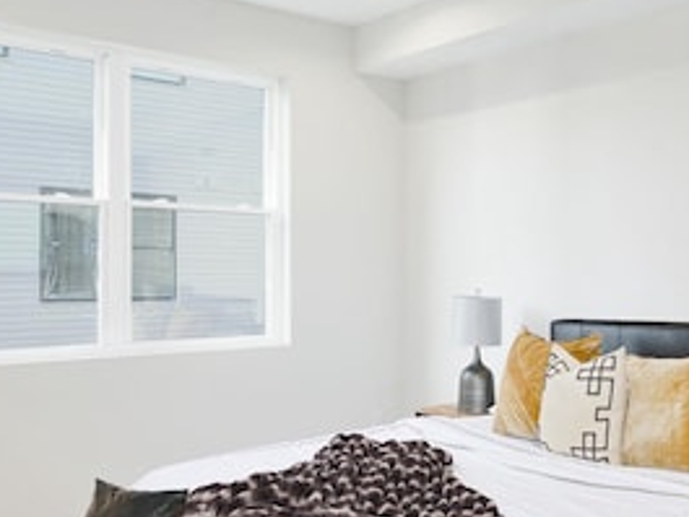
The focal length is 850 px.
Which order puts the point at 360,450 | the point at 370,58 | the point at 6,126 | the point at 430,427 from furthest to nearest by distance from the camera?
the point at 370,58
the point at 6,126
the point at 430,427
the point at 360,450

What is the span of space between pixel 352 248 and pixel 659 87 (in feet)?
6.73

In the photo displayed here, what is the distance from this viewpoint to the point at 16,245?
4175mm

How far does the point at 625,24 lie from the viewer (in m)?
3.84

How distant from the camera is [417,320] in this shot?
511 cm

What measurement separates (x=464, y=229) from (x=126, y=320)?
1850mm

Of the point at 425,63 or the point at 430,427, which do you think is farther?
the point at 425,63

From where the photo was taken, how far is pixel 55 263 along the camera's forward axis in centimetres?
427

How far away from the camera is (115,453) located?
427 cm

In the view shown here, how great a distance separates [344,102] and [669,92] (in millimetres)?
2012

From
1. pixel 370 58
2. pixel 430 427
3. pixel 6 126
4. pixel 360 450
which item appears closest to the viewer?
pixel 360 450

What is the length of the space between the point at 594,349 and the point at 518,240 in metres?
1.15

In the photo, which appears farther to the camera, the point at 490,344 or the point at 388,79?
the point at 388,79

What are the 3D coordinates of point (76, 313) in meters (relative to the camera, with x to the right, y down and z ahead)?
(-1.27, 0.28, 4.33)

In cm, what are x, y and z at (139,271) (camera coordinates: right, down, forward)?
(-101, 8, 448)

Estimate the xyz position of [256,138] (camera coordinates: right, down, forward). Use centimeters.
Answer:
(-47, -66, 492)

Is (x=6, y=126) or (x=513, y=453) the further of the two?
(x=6, y=126)

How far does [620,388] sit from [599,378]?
0.28ft

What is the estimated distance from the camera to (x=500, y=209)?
453 cm

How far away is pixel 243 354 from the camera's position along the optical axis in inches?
183

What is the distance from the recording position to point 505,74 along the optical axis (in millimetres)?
4518

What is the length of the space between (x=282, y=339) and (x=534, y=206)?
160 centimetres

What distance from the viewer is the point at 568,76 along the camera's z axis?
4137 mm
